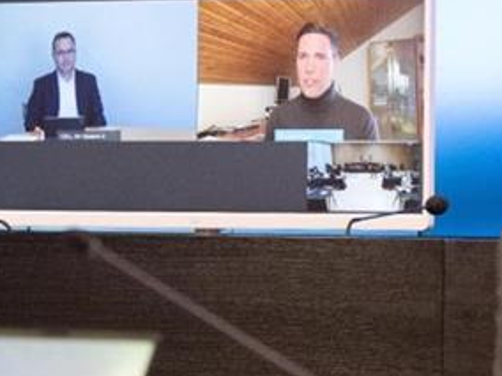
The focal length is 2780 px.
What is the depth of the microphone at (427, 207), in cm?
638.5
